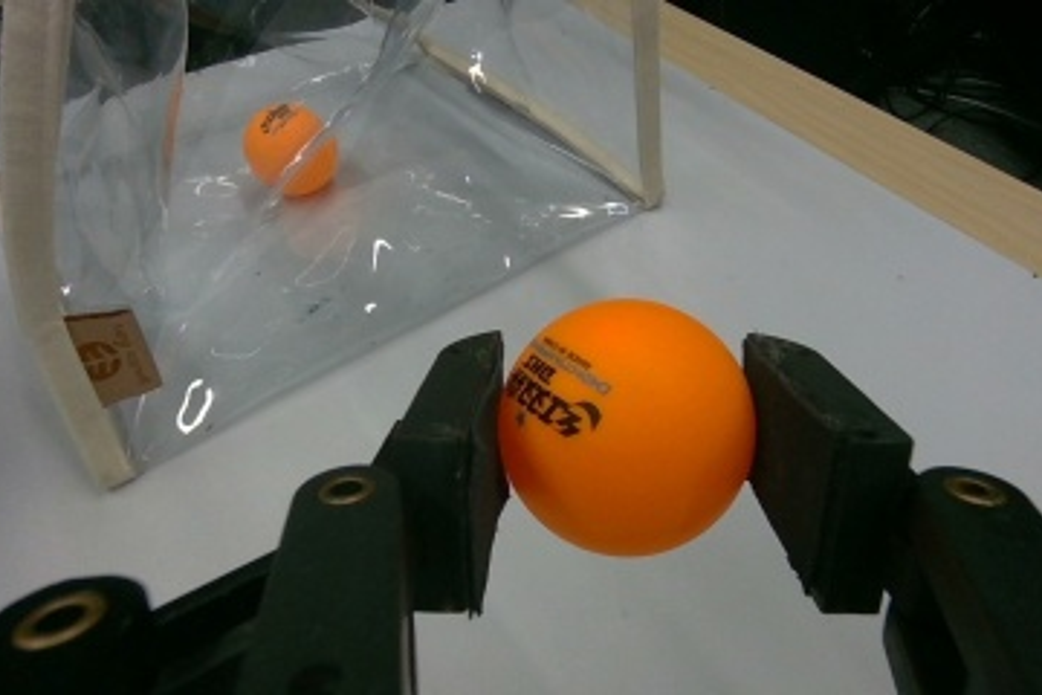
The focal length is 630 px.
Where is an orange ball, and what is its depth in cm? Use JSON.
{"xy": [626, 427], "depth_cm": 8.2}
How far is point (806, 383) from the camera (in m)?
0.085
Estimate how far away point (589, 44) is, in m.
0.414
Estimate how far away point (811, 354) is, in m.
0.094
